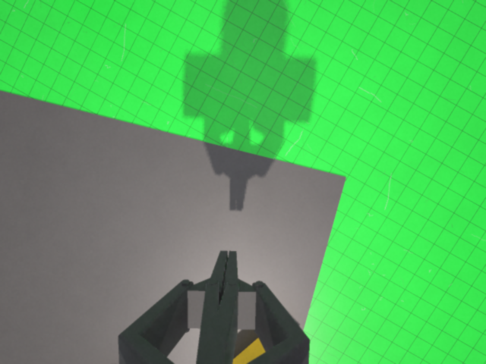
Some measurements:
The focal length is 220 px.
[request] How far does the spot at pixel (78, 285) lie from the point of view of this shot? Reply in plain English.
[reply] I'd say 9.3 in.
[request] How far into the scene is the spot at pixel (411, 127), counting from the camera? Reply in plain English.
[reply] It's roughly 8.6 in from the lens.
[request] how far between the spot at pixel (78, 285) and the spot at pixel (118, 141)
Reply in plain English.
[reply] Around 6.3 in, point to point.
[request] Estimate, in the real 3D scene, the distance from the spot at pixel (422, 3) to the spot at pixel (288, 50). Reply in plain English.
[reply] Roughly 5.2 in.
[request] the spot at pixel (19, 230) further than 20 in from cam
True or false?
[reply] false
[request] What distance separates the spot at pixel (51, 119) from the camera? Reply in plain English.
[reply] Roughly 9.0 in.
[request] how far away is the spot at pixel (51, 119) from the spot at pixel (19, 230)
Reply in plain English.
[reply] Straight line: 4.8 in.
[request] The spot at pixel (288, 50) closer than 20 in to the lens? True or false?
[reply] true
